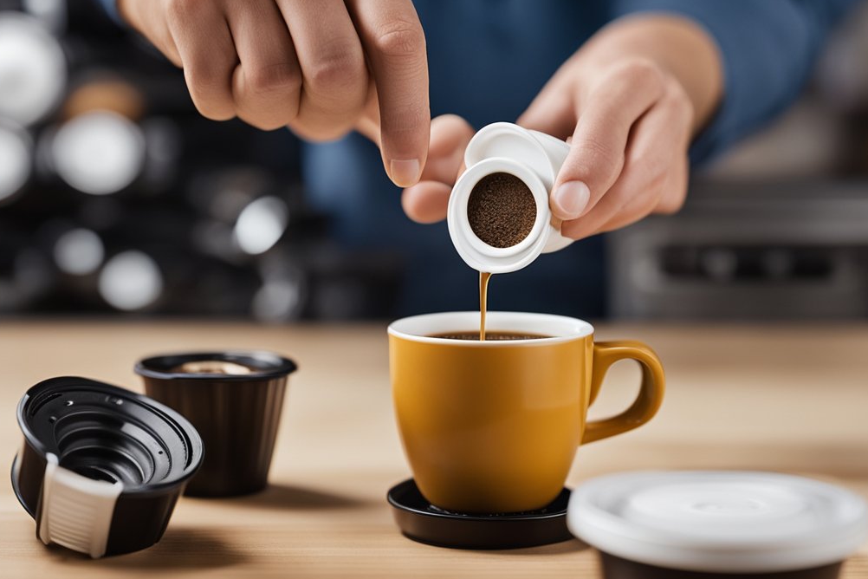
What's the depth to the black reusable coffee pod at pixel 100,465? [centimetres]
Roughly 55.0 centimetres.
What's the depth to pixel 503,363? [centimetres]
Roughly 54.2 centimetres.
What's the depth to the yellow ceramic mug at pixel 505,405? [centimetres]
Roughly 54.5 centimetres.
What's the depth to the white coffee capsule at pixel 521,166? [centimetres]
Roughly 57.1 centimetres.
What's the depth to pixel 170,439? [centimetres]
Roughly 55.7 centimetres.
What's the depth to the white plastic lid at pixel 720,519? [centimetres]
Roughly 43.7 centimetres.
